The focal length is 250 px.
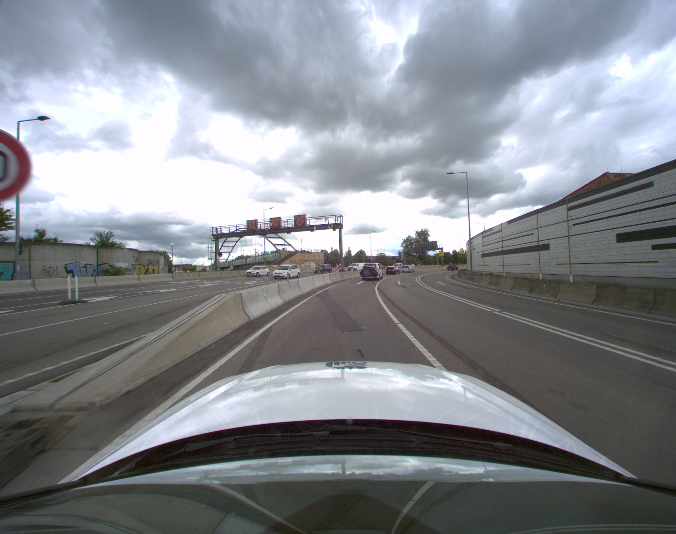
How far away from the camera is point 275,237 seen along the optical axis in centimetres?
7708

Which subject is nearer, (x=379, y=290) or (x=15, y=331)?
(x=15, y=331)

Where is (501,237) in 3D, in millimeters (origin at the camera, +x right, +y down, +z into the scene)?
(13223, -2314, 21038)

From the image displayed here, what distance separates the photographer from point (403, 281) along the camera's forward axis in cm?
2493

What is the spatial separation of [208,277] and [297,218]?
13361mm

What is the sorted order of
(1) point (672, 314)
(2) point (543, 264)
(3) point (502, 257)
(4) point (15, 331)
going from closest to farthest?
(4) point (15, 331)
(1) point (672, 314)
(2) point (543, 264)
(3) point (502, 257)

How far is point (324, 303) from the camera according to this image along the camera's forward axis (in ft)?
35.1

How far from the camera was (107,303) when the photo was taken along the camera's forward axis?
37.5 ft

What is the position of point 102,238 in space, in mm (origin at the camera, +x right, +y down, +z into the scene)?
(-25256, -2766, 26541)

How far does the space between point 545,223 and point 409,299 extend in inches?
410

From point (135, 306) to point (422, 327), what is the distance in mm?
11608

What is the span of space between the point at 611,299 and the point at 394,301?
799 cm

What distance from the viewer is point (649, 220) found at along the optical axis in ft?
31.0

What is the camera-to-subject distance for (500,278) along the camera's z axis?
60.2 ft

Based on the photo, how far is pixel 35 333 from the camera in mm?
6319

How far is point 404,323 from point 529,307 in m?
5.99

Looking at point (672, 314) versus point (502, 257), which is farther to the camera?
point (502, 257)

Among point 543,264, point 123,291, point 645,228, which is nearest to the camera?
point 645,228

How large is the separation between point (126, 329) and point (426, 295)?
12.3 meters

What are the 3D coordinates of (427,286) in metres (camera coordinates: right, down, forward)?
(6.40, 1.59, 19.16)

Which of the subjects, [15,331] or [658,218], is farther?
[658,218]

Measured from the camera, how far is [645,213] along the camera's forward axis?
959 cm

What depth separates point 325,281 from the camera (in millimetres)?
21163
